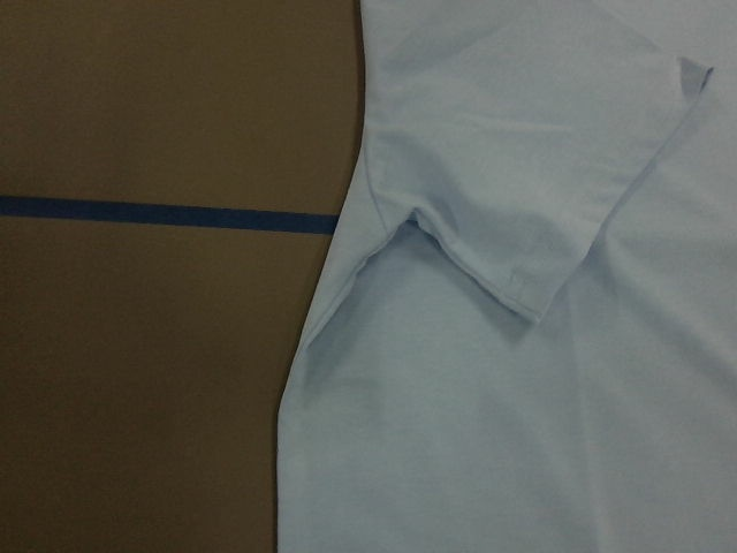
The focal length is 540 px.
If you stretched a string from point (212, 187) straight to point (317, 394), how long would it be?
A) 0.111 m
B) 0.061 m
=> A) 0.111 m
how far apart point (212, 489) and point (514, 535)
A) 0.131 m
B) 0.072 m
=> A) 0.131 m
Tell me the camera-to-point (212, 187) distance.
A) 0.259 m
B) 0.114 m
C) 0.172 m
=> A) 0.259 m
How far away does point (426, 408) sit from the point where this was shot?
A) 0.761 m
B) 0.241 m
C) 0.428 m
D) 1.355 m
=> B) 0.241 m
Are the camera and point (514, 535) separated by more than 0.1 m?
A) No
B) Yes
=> B) Yes
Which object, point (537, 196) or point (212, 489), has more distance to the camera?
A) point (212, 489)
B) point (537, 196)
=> B) point (537, 196)
